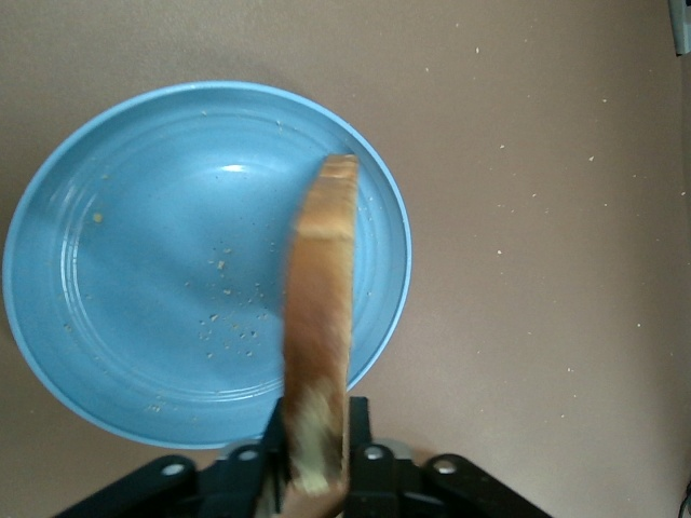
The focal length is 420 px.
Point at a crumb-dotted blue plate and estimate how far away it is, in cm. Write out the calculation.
Position in the image: (130, 248)
Endpoints: (22, 356), (387, 167)
Size in pixels = sqrt((387 - 22)^2 + (356 - 167)^2) = 411 px
Real size ≈ 19.3 cm
Distance = focal length * real size / size in pixels = 420 * 19.3 / 411 = 19.7 cm
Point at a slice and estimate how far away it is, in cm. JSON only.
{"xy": [321, 324], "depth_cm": 11.5}
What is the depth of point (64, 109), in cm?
18.4
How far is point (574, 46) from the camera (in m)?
0.280
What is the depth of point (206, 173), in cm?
20.9
